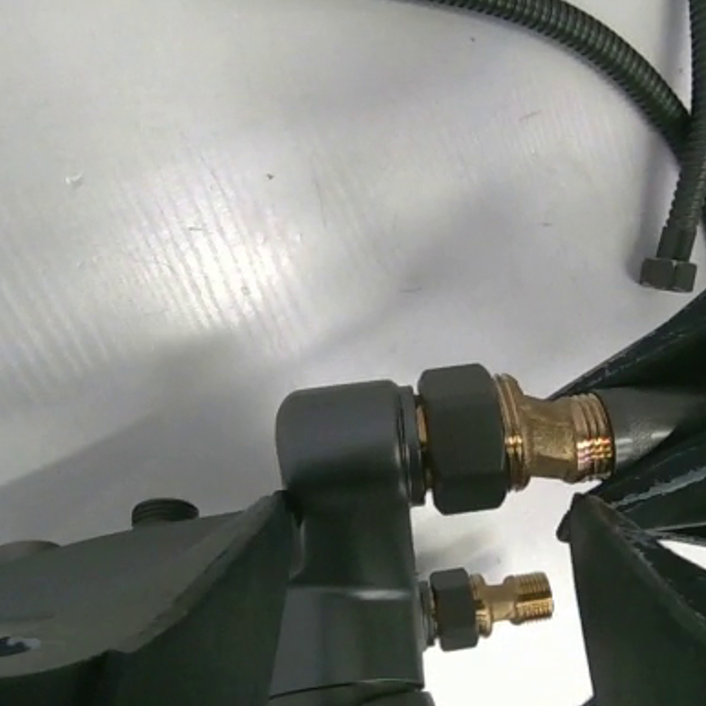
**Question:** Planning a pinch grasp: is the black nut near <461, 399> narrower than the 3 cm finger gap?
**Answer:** Yes.

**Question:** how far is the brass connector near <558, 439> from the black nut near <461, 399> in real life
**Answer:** 2 cm.

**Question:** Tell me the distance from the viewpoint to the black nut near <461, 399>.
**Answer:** 15 cm.

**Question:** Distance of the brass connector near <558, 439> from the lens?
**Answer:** 15 cm.

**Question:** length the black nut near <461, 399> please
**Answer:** 3 cm.

